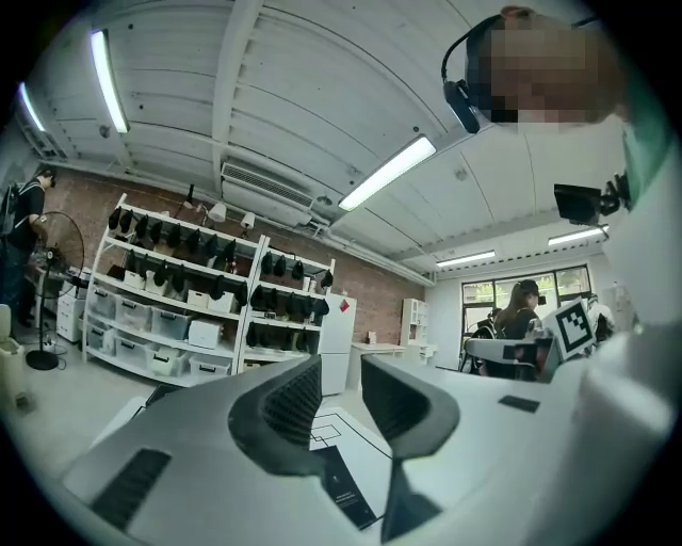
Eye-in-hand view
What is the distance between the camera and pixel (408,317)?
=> approx. 386.4 cm
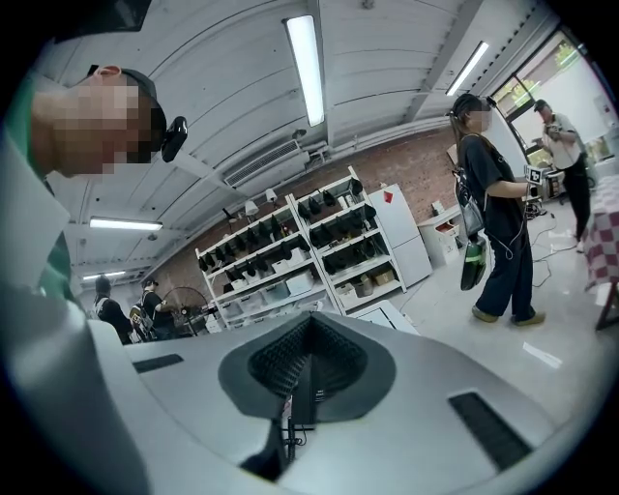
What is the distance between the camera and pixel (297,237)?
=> approx. 206.3 cm
